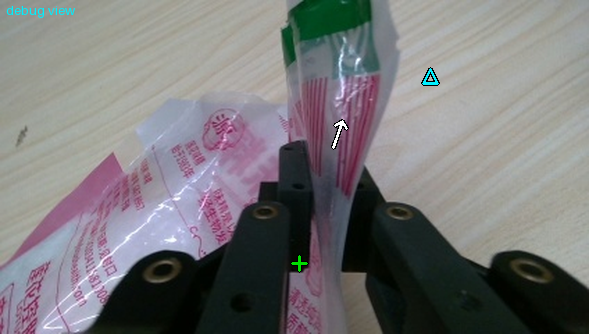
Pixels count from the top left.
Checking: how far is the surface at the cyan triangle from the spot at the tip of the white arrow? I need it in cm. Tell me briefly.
Roughly 10.7 cm.
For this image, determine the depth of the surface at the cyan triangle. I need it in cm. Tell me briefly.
I'd estimate 15.7 cm.
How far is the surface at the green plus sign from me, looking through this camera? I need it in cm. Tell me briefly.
Its depth is about 8.3 cm.
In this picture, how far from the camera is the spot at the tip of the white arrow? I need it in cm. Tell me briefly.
Roughly 7.6 cm from the viewpoint.
